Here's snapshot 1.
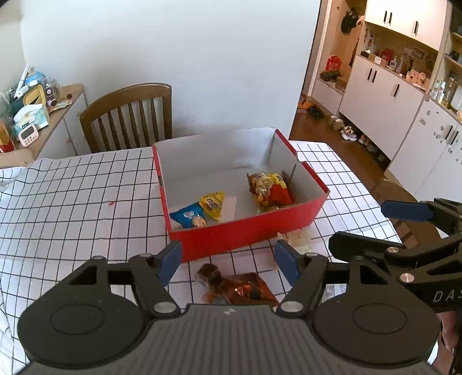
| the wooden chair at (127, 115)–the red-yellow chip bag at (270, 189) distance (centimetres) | 82 |
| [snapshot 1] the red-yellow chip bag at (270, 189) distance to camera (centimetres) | 42 |
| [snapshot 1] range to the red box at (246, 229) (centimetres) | 33 |
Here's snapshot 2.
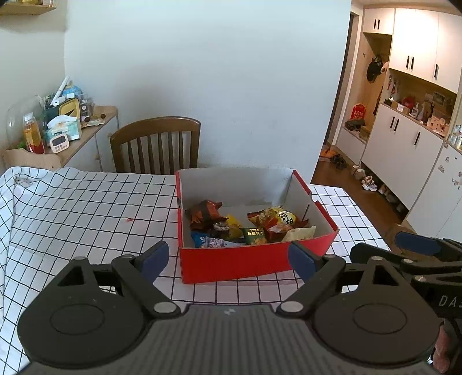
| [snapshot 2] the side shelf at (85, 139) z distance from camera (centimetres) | 73 |
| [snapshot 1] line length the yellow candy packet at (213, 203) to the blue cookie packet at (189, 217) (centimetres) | 6 |
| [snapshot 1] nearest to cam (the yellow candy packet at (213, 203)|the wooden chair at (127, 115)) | yellow candy packet |
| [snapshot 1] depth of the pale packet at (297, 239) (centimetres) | 36 |
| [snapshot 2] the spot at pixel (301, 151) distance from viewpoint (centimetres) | 134 |
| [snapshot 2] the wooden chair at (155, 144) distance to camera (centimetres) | 103 |
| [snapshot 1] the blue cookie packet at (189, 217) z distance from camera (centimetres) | 37 |
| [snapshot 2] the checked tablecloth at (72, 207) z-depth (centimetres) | 46 |
